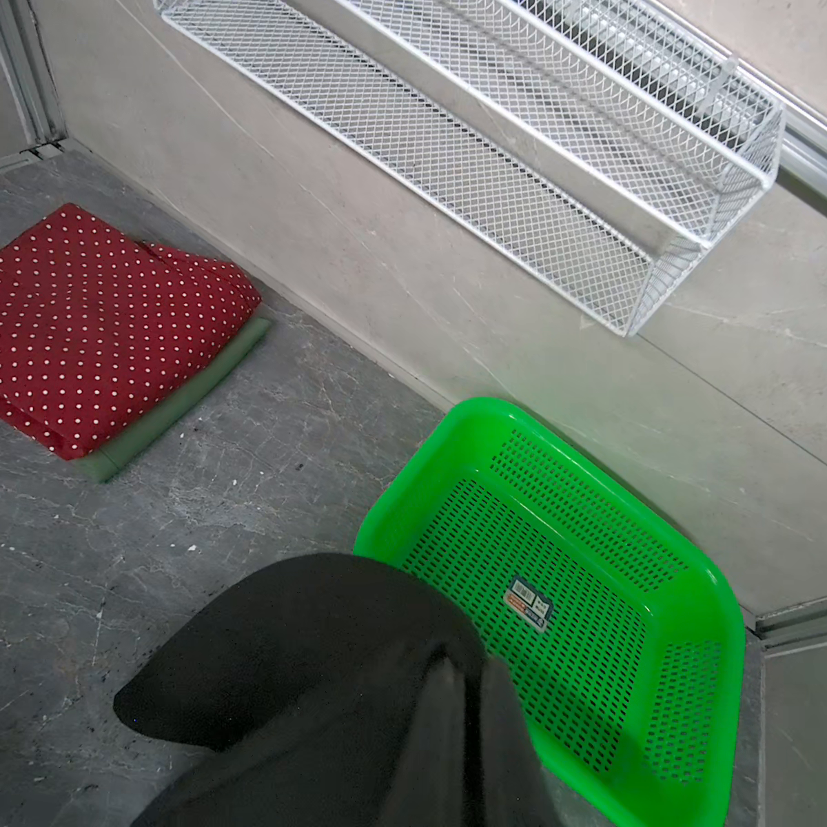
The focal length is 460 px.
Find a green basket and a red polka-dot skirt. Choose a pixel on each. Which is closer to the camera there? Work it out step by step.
Green basket: pixel (595, 598), depth ≈ 53.1 cm
Red polka-dot skirt: pixel (71, 329), depth ≈ 41.2 cm
Compare the depths: 41.2 < 53.1
Answer: red polka-dot skirt
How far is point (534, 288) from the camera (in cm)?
46.9
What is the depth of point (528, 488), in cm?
54.7
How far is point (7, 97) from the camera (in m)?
0.594
